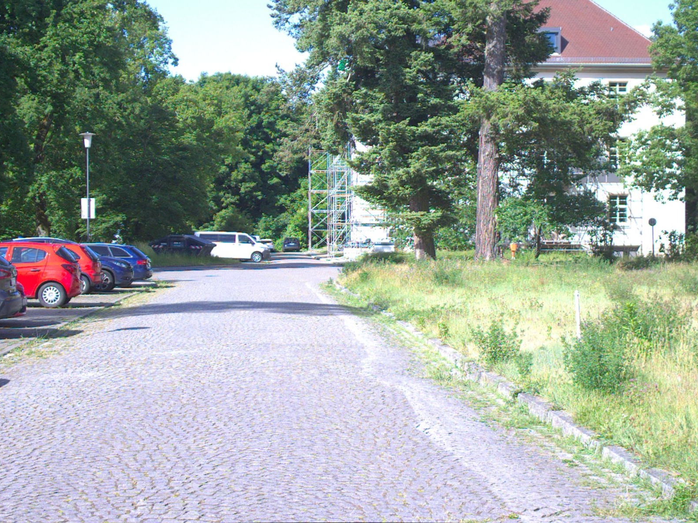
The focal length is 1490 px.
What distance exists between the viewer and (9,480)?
9396mm

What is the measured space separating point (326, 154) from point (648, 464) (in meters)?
49.5

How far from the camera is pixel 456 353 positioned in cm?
2044

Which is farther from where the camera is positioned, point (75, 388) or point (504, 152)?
point (504, 152)

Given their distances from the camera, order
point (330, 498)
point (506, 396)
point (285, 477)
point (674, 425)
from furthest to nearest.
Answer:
point (506, 396) > point (674, 425) > point (285, 477) > point (330, 498)

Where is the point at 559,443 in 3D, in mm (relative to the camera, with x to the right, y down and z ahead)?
(1643, 1417, 11713)

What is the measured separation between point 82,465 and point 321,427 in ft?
8.32

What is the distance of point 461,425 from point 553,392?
191cm

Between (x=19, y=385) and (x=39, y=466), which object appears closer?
(x=39, y=466)

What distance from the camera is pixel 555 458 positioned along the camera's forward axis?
1096cm

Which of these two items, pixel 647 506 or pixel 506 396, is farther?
pixel 506 396

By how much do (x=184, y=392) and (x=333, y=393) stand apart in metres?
1.47

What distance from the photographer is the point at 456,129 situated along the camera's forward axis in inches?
2198

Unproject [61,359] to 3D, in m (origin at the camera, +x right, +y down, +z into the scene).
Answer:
(-3.83, 1.30, 19.89)

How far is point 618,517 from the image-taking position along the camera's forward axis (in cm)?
853

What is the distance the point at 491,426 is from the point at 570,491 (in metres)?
3.24

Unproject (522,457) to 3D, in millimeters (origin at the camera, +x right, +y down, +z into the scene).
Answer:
(1235, 1391, 10669)

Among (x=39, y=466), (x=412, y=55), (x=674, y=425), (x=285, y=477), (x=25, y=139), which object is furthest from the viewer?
(x=25, y=139)

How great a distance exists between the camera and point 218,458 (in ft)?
33.8

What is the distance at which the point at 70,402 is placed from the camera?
46.1ft

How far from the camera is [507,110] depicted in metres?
51.0

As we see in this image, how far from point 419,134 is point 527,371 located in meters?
40.2

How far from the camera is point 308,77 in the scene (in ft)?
200
